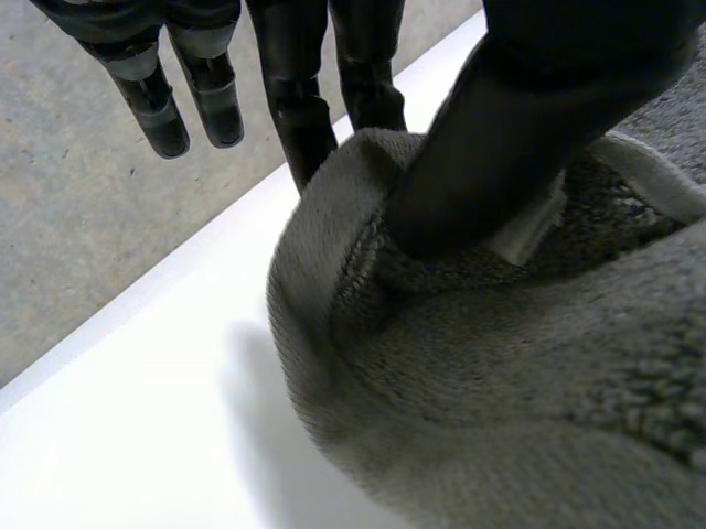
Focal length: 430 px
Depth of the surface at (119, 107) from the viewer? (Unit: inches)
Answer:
18.9 in
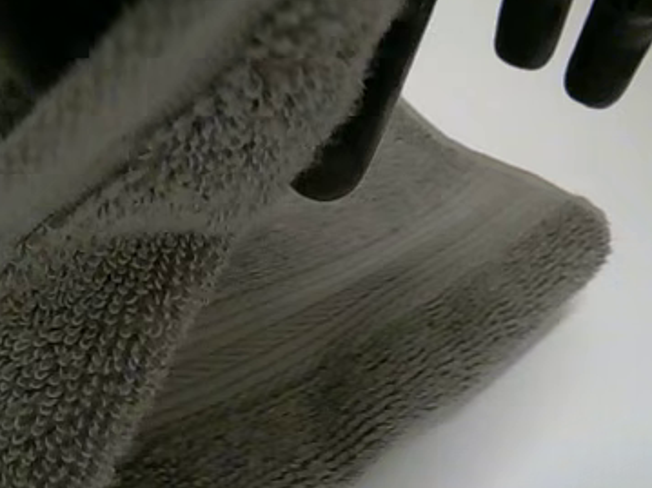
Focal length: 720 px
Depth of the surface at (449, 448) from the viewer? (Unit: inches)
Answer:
13.2 in
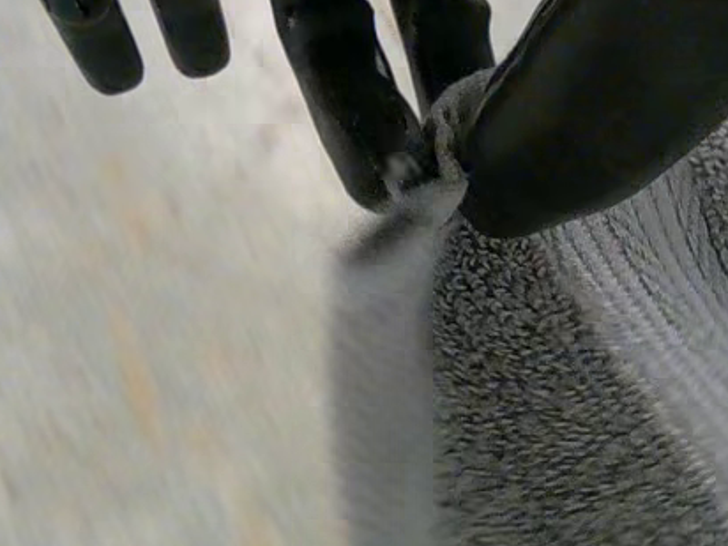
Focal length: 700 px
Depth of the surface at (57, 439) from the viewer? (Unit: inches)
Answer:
21.3 in
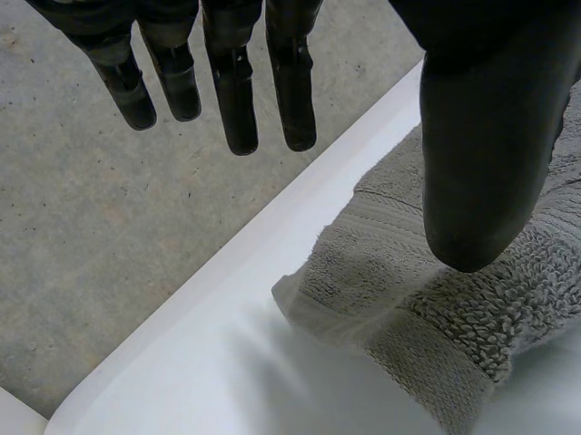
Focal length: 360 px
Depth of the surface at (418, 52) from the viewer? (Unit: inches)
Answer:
30.7 in
